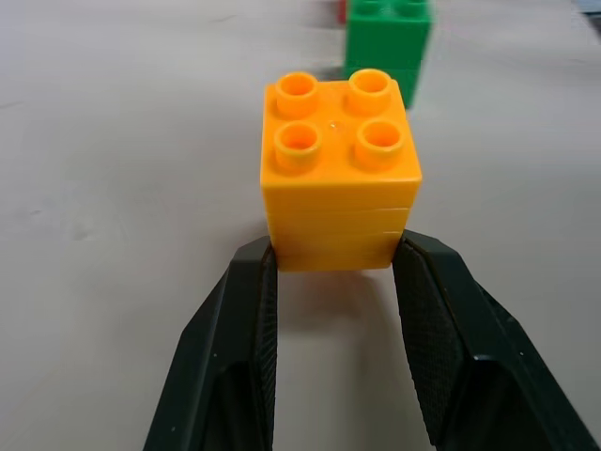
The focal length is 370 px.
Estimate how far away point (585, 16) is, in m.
0.196
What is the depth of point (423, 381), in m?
0.079
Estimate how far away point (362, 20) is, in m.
0.130
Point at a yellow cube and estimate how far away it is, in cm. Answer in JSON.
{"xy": [339, 179], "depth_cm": 7.7}
